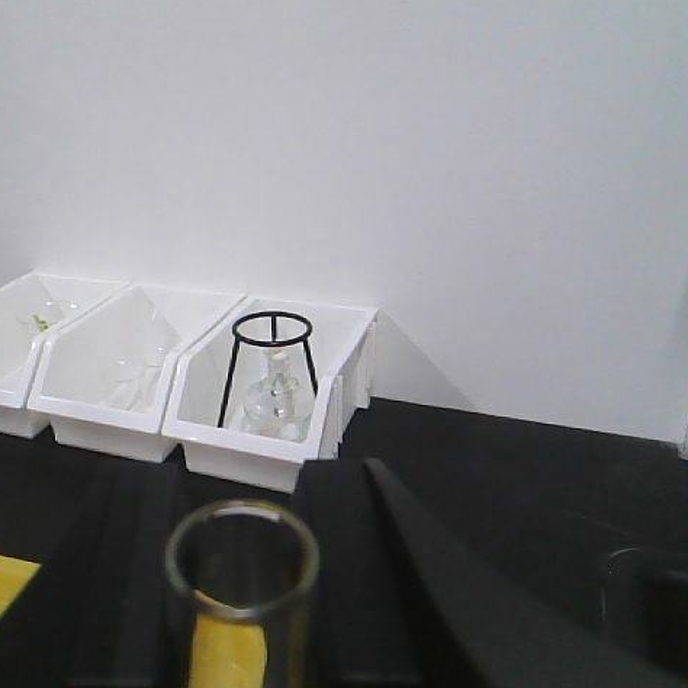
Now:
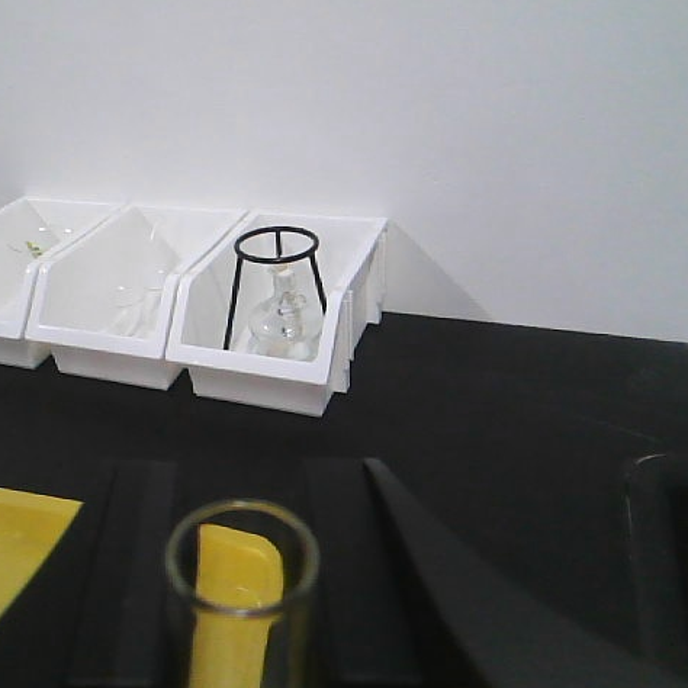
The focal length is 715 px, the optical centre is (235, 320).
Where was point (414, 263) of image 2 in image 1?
[402, 352]
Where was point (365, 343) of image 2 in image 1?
[353, 427]
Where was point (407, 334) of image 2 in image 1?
[394, 420]
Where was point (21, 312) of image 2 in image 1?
[24, 383]
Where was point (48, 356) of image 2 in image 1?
[47, 426]
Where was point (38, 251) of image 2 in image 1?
[44, 325]
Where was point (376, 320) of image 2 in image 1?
[365, 405]
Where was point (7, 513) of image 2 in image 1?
[0, 579]
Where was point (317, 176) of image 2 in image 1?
[312, 266]
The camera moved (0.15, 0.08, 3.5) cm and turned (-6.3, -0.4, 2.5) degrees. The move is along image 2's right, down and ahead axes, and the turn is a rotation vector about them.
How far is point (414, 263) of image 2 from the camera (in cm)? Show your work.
In image 1: (402, 352)
Lens distortion: small
Without the rotation = (402, 352) rotated by (6.3, 0.4, -2.5) degrees = (407, 266)
Shift in x = 407 − 414 = -7 px, too small to triangulate
Depth by eye ≈ 77.7 cm
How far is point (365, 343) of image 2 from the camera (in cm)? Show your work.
In image 1: (353, 427)
Lens distortion: small
Without the rotation = (353, 427) rotated by (6.3, 0.4, -2.5) degrees = (360, 342)
Shift in x = 360 − 365 = -5 px, too small to triangulate
Depth by eye ≈ 75.9 cm
